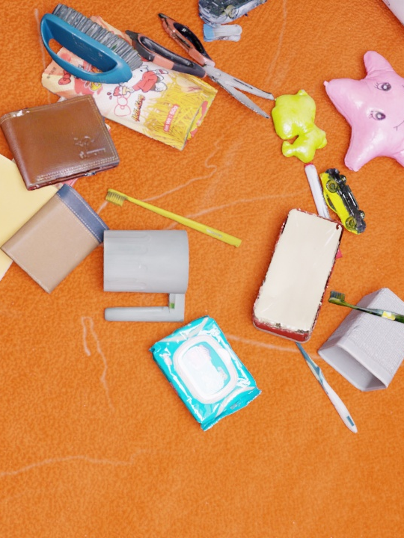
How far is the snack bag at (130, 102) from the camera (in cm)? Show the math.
Edge pixels: (57, 51), (204, 118)
Real size across the line of sight: about 21.8 cm
Size in pixels = sqrt((204 - 57)^2 + (118 - 51)^2) = 162 px
Focal length: about 690 px
Depth = focal length * real size / size in pixels = 690 * 21.8 / 162 = 92.9 cm
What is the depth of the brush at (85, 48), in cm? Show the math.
Edge pixels: (40, 21), (131, 78)
Real size across the line of sight: about 13.6 cm
Size in pixels = sqrt((131 - 40)^2 + (78 - 21)^2) = 107 px
Depth = focal length * real size / size in pixels = 690 * 13.6 / 107 = 87.7 cm
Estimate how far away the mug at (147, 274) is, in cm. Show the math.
Edge pixels: (145, 230), (145, 321)
Real size across the line of sight: about 11.7 cm
Size in pixels = 321 - 230 = 91 px
Depth = focal length * real size / size in pixels = 690 * 11.7 / 91 = 88.7 cm
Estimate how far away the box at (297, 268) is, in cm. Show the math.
Edge pixels: (316, 215), (276, 335)
Real size across the line of sight: about 17.1 cm
Size in pixels = sqrt((316 - 276)^2 + (335 - 215)^2) = 126 px
Depth = focal length * real size / size in pixels = 690 * 17.1 / 126 = 93.6 cm
